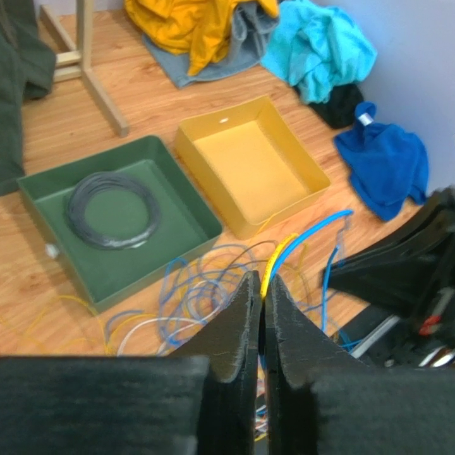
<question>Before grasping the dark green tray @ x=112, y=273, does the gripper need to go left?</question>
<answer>yep</answer>
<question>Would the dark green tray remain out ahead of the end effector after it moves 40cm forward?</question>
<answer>nope</answer>
